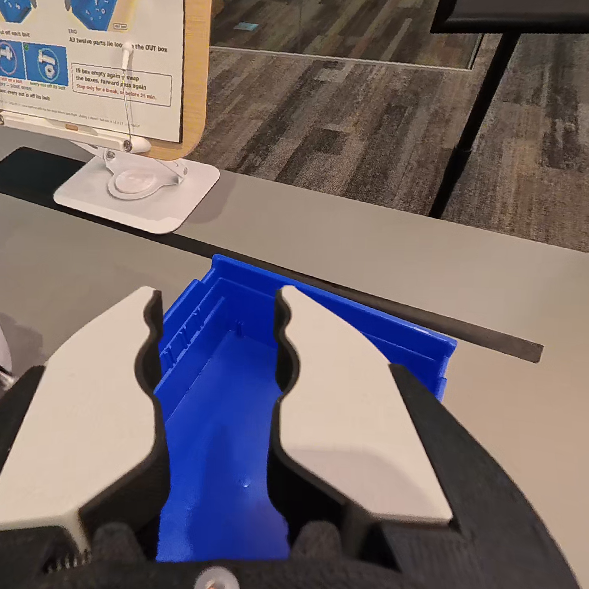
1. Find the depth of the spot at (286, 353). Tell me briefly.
Somewhere near 10.0 cm.
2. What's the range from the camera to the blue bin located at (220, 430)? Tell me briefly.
The depth is 36.2 cm.
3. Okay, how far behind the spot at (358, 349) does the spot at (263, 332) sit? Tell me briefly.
That's about 30.6 cm.
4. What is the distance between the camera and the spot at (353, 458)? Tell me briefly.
7.4 cm.
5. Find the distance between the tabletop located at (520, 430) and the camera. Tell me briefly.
About 39.1 cm.
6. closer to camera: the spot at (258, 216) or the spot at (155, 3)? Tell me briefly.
The spot at (155, 3) is in front.
